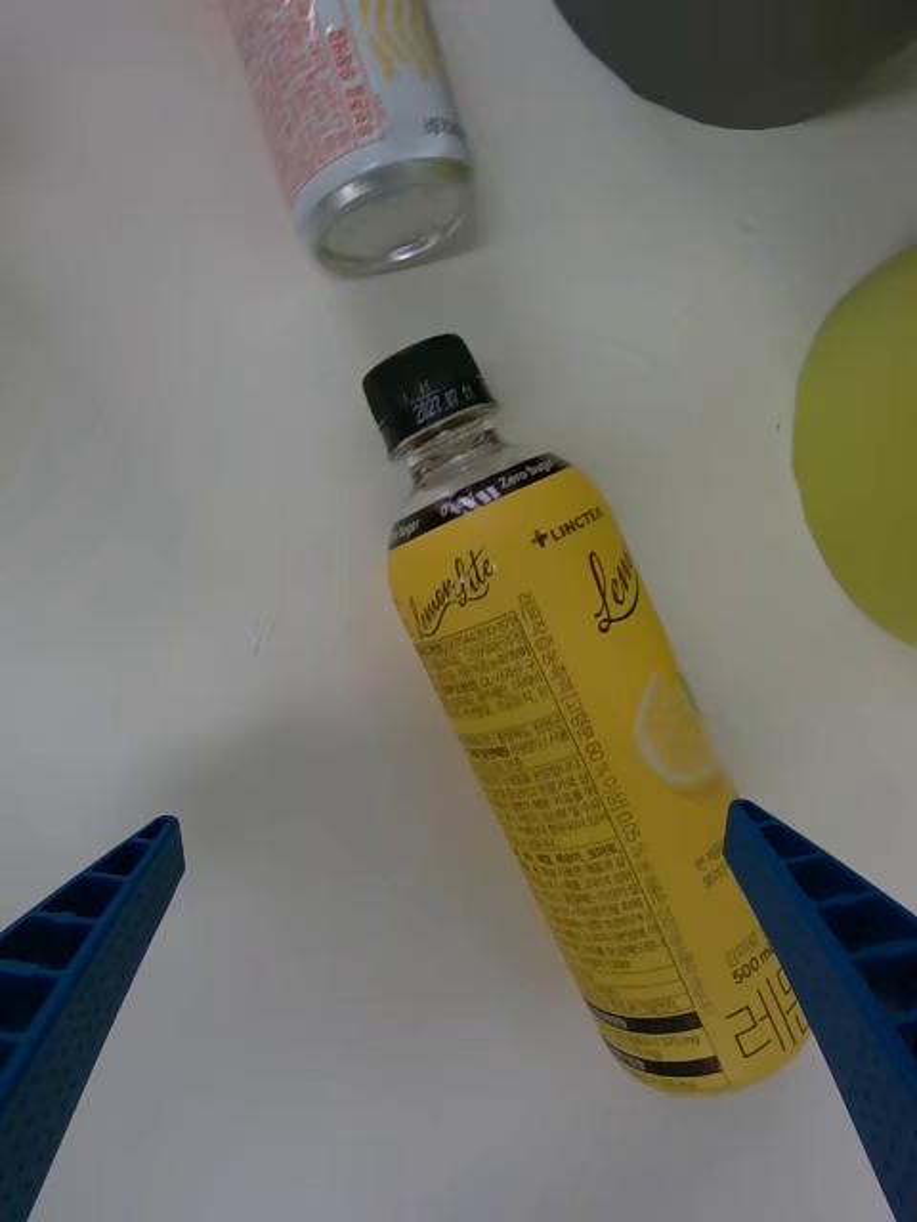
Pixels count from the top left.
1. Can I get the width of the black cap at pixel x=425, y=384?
Approximately 2.1 centimeters.
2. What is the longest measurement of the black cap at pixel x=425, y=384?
around 2.9 centimeters
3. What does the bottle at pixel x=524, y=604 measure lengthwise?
Estimated 20.2 centimeters.
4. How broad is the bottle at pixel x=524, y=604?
Around 5.7 centimeters across.
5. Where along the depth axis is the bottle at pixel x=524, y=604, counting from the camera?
17.3 centimeters, roughly.
